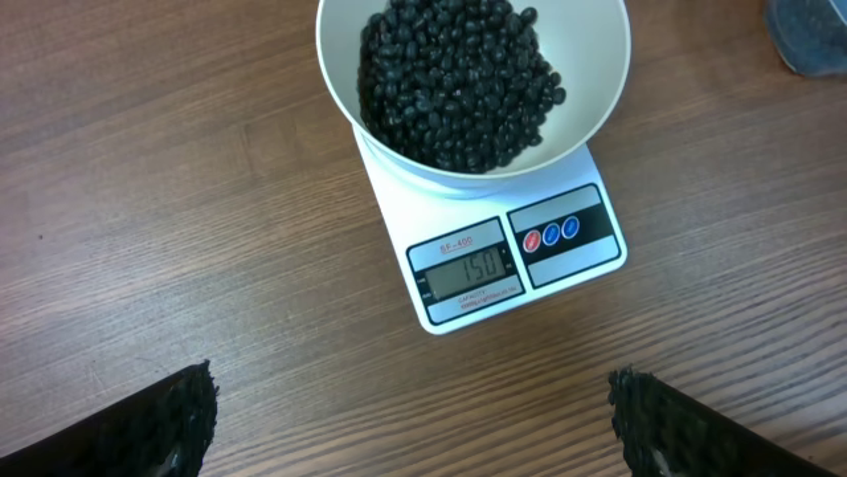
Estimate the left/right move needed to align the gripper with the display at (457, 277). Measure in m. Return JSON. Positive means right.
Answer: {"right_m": 0.02}
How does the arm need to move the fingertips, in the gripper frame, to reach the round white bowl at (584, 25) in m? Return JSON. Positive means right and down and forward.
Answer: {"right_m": 0.10, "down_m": -0.07, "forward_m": 0.22}
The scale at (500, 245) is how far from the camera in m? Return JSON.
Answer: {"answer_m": 0.29}
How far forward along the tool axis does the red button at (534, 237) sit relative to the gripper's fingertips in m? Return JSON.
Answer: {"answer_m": 0.19}
